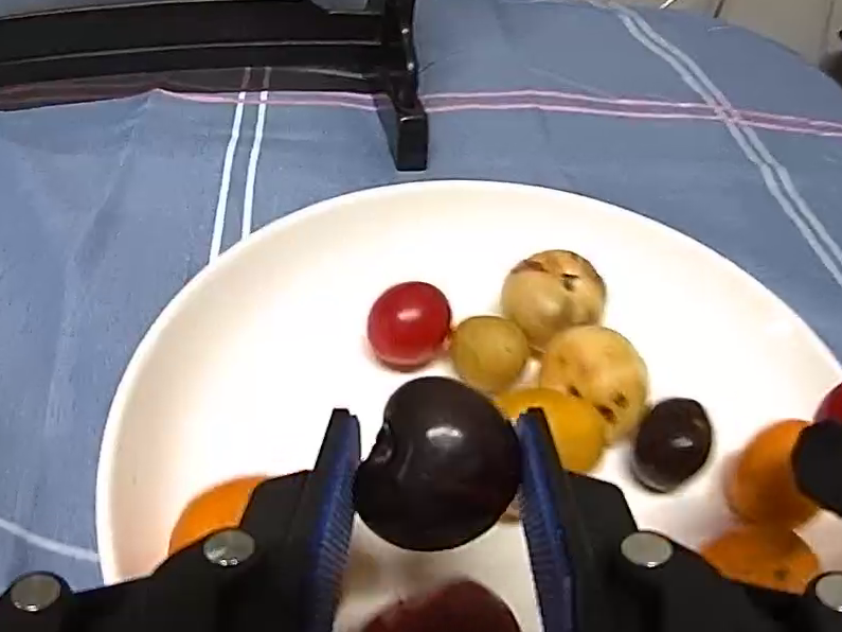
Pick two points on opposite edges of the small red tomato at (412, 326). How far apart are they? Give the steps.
Physical size ≈ 2.9 cm
Endpoints: (366, 326), (451, 326)
Size in the image = 451 - 366 = 85 px
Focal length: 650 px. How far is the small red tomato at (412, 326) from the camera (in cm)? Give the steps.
Depth = focal length * physical size / size in the image = 650 * 2.9 / 85 = 22.2 cm
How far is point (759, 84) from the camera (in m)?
0.457
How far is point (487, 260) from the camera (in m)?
0.261
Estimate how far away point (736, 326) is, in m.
0.244
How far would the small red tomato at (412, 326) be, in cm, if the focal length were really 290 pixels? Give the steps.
Depth = focal length * physical size / size in the image = 290 * 2.9 / 85 = 9.9 cm
